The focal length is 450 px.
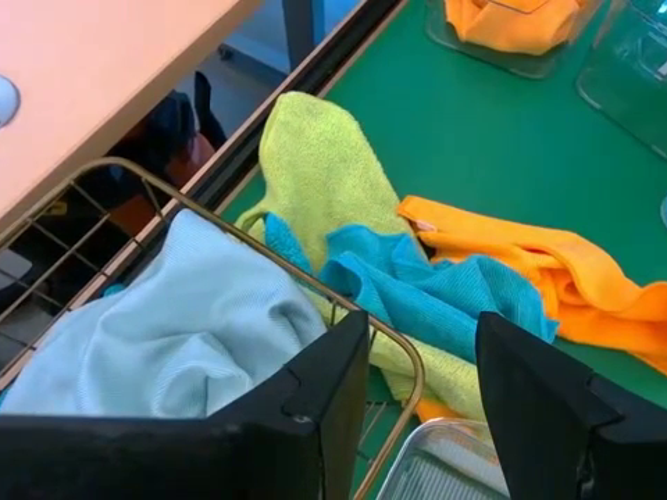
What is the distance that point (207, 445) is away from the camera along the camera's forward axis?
3.6 cm

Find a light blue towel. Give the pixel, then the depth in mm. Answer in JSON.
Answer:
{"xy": [178, 327], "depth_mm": 234}

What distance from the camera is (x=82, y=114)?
0.404 metres

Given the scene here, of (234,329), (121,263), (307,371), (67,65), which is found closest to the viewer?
(307,371)

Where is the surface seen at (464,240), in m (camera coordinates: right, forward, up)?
(0.099, 0.331, 0.007)

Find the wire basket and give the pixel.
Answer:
(380, 327)

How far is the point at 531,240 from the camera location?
0.332 meters

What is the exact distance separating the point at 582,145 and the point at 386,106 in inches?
7.59

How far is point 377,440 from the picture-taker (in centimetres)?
31.0

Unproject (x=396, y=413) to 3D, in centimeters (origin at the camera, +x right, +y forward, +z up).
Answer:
(4.5, 31.6, -11.6)

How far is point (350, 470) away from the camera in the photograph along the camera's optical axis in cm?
8.3

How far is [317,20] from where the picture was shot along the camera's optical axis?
1.223 metres

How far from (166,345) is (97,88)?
0.293m

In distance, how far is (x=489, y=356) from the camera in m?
0.088

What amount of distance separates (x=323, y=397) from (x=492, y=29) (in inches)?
17.78

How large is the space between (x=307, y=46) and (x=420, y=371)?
126.1cm

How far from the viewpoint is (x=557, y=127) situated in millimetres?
423

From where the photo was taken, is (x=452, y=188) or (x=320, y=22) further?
(x=320, y=22)

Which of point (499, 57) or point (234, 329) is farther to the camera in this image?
point (499, 57)
